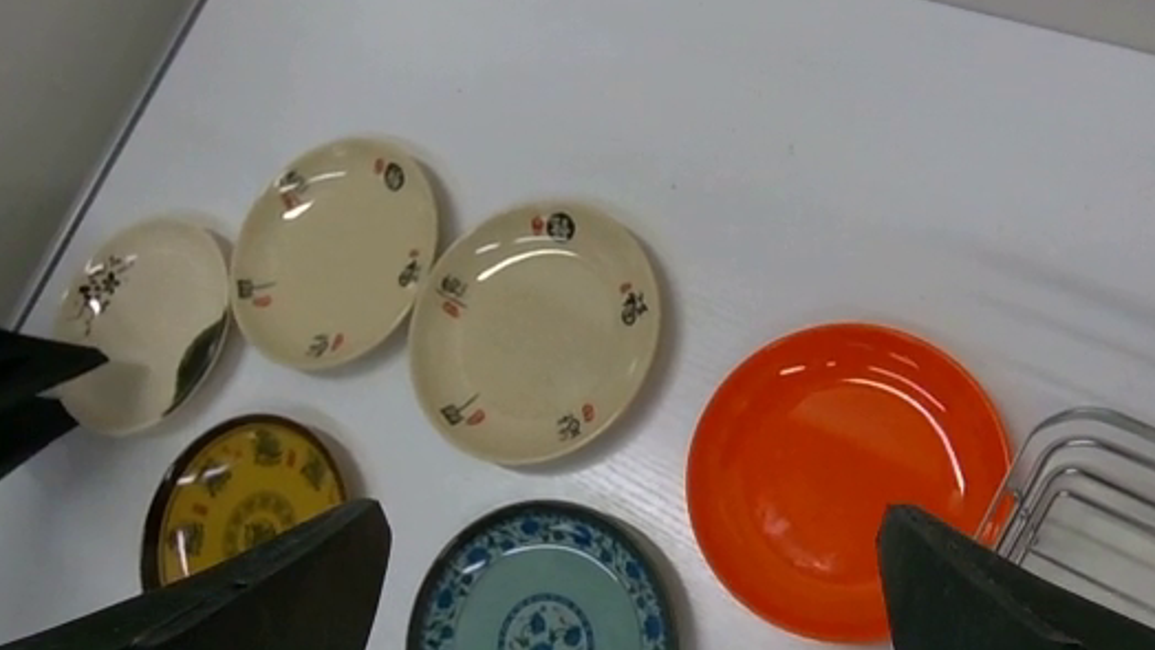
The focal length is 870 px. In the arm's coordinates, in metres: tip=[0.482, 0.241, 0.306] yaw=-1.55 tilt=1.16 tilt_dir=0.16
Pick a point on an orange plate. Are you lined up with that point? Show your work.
Orange plate: at (847, 421)
Spot straight below the gripper: (833, 604)
Offset right in the picture ~ 0.011 m
Offset up in the picture ~ 0.088 m
Picture right, in the arm's axes = (cos(yaw), sin(yaw)) = (cos(-1.55), sin(-1.55)) = (0.021, -1.000)
Picture up, in the arm's axes = (-sin(yaw), cos(yaw)) = (1.000, 0.021)
Move = offset right * picture right + offset up * picture up = 0.011 * (0.021, -1.000) + 0.088 * (1.000, 0.021) = (0.088, -0.009) m
Target = tip + move = (0.482, 0.241) + (0.088, -0.009) = (0.570, 0.232) m
Length of the move = sqrt(0.088**2 + (-0.009)**2) = 0.088 m
Lined up (within 0.02 m)? 0.088 >= 0.02, so no
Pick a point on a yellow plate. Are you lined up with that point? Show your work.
Yellow plate: at (254, 477)
Spot straight below the gripper: (833, 604)
Offset right in the picture ~ -0.345 m
Offset up in the picture ~ 0.080 m
Picture right, in the arm's axes = (cos(yaw), sin(yaw)) = (cos(-1.55), sin(-1.55)) = (0.021, -1.000)
Picture up, in the arm's axes = (-sin(yaw), cos(yaw)) = (1.000, 0.021)
Move = offset right * picture right + offset up * picture up = -0.345 * (0.021, -1.000) + 0.080 * (1.000, 0.021) = (0.073, 0.347) m
Target = tip + move = (0.482, 0.241) + (0.073, 0.347) = (0.555, 0.588) m
Length of the move = sqrt(0.073**2 + 0.347**2) = 0.355 m
Lined up (within 0.02 m)? 0.355 >= 0.02, so no
